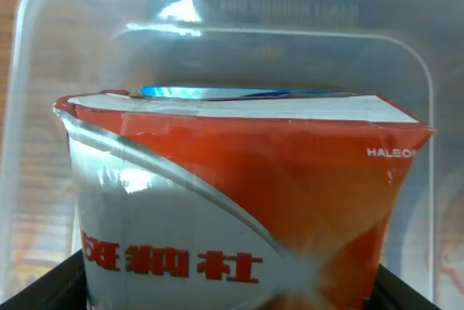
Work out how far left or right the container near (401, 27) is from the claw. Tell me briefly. 95 millimeters to the right.
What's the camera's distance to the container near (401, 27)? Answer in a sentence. Its depth is about 186 millimeters.
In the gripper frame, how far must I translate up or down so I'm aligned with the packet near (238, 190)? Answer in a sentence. Moving 38 millimeters up aligns it.
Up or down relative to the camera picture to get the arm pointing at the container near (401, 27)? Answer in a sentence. That's a move up.
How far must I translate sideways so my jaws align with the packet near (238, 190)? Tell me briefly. Around 3 millimeters to the right.
